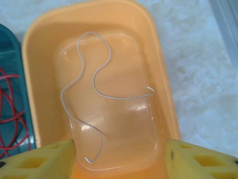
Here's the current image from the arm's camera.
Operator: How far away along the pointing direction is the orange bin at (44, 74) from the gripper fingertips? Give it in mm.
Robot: 126 mm
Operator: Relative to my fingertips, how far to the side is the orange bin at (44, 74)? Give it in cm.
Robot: 10.5 cm to the left
